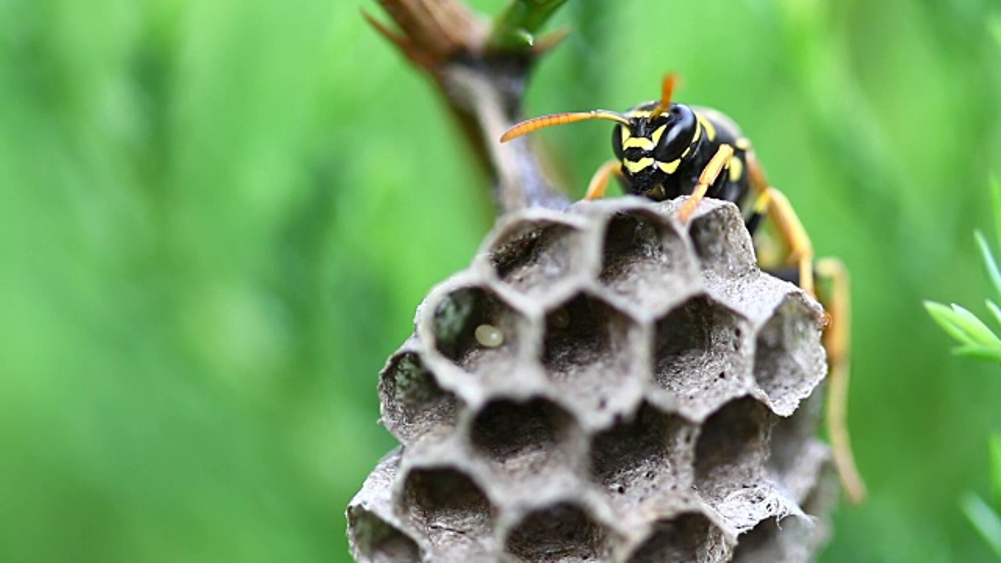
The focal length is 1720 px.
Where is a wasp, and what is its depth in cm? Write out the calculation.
Position in the image: (735, 177)
Edge pixels: (635, 108), (864, 493)
Apparent size = √((864 - 635)² + (493 - 108)²) = 448 px
Real size ≈ 1.9 cm
Distance from the camera = focal length × real size / apparent size = 1720 × 1.9 / 448 = 7.3 cm
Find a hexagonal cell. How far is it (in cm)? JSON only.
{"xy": [701, 352], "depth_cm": 7.0}
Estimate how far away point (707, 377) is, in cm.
6.9
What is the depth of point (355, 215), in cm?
9.3
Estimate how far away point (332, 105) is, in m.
0.089
